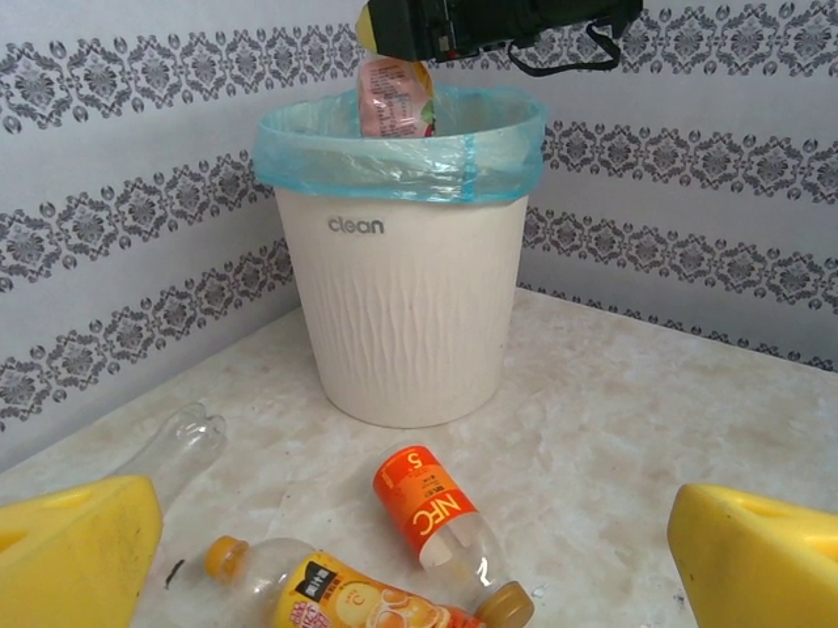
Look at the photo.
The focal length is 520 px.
Check: the orange cap at pixel (225, 555) lies to the left of the end effector? Write 1 for yes and 0 for no.
=> 1
What vertical offset, in the gripper frame, lies between the orange cap at pixel (225, 555) and the gripper's approach axis? Tell me briefly.
=> Around 9.8in down, I think.
Project the fingertip-to-bin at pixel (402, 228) vector onto the approach axis: how long is it? Tell me briefly.
=> About 12.9in along the axis.
Hey, is the hand aimed at the bin to within about 0.88in? Write 1 for yes and 0 for no.
=> 0
How far forward is the orange cap at pixel (225, 555), measured from the fingertips along where the gripper points? Tell me briefly.
=> Looks like 7.5in.
